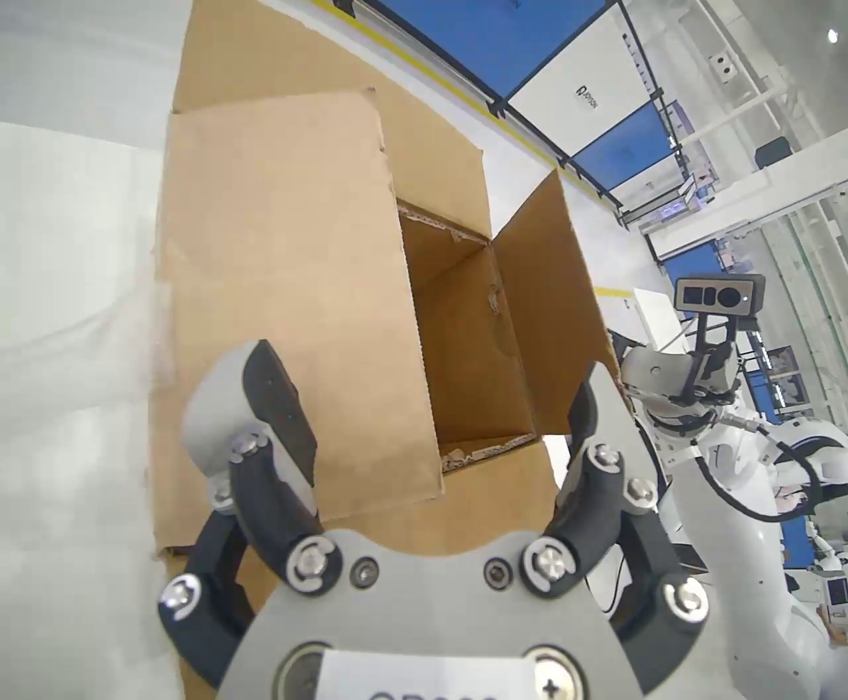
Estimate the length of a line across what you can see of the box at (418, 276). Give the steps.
True size ≈ 29.8 cm
Opposite edges: (160, 273), (588, 278)
Size in pixels = √((588 - 160)² + (278 - 273)²) = 428 px
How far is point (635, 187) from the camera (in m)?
4.697
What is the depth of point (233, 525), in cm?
7.5
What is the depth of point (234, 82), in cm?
19.3
